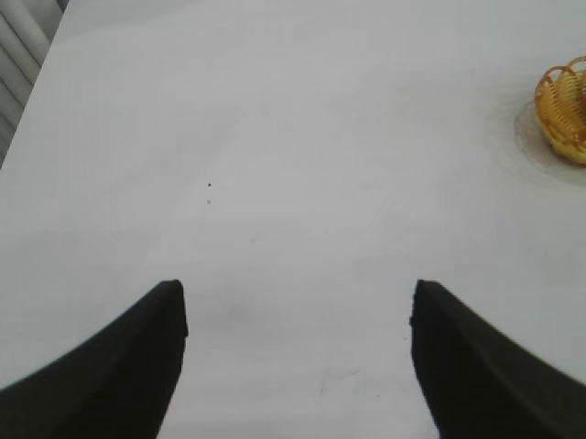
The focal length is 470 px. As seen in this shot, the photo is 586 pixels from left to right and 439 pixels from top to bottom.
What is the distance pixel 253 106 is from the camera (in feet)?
1.634

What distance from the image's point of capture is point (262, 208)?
422 millimetres

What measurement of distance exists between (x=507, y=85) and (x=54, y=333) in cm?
48.5

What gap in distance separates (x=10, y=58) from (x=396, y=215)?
21.32 inches

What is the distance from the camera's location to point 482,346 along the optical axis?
91 millimetres

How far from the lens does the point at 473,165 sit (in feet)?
1.451

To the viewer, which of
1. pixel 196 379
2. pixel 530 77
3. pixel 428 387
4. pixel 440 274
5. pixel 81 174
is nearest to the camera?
pixel 428 387

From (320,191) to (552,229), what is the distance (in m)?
0.199

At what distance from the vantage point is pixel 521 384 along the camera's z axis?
7.7 cm

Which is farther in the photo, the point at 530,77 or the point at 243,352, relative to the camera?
the point at 530,77

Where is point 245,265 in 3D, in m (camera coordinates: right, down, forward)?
(-0.044, 0.048, 0.390)

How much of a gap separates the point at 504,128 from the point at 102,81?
429 mm

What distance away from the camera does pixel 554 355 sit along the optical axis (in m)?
0.338

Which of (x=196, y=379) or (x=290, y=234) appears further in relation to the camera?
(x=290, y=234)

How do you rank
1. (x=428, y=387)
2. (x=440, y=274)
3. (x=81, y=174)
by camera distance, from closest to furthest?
(x=428, y=387)
(x=440, y=274)
(x=81, y=174)

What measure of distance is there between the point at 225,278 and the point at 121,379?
308mm

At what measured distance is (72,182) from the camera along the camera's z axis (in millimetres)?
447

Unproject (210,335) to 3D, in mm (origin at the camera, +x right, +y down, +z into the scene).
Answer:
(-67, 97, 358)

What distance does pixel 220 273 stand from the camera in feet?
1.270

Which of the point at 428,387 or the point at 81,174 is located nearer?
the point at 428,387

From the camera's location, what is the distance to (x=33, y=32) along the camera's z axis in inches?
24.18

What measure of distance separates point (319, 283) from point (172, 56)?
334 millimetres

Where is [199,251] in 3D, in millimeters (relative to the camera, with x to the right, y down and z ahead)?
(-84, 38, 399)
